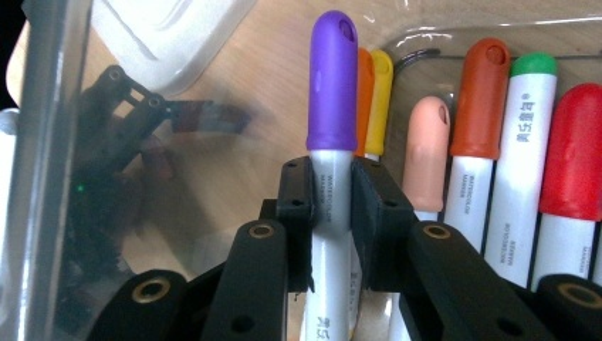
Looking through the camera, the purple-capped marker near (331,142) is about 10.1 centimeters away.
The vector from the purple-capped marker near (331,142) to the surface at (408,286) has a length of 4.8 centimeters.
From the viewpoint of this photo, the surface at (193,185) is 20.2 centimeters away.
The surface at (408,286) has a depth from the camera of 7.3 centimeters.
The distance between the lens and the surface at (433,74) is 14.5 centimeters.
The image puts the surface at (428,110) at a depth of 12.6 centimeters.
